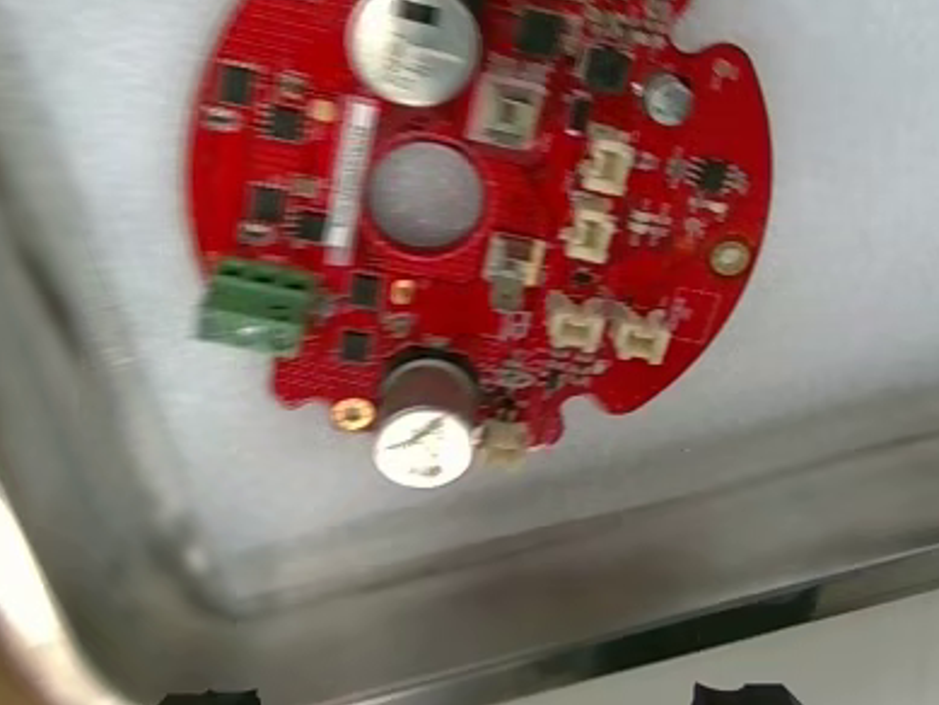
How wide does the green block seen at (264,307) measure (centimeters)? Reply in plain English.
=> To fit around the green block seen at (264,307), the fingers should spread 1.6 cm.
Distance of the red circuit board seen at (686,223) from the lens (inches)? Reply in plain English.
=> In camera coordinates, the red circuit board seen at (686,223) has a depth of 5.9 in.
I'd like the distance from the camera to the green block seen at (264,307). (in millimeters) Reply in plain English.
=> The depth of the green block seen at (264,307) is 148 mm.
